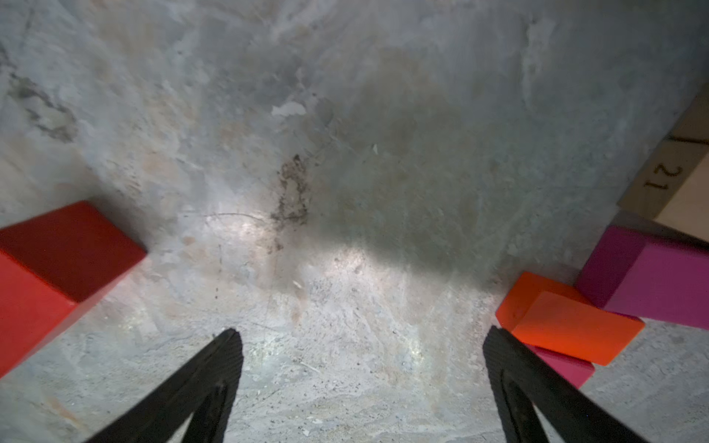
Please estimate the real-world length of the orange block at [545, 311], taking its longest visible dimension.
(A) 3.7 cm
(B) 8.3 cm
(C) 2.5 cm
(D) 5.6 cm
D
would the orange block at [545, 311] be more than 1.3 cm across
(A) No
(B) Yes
B
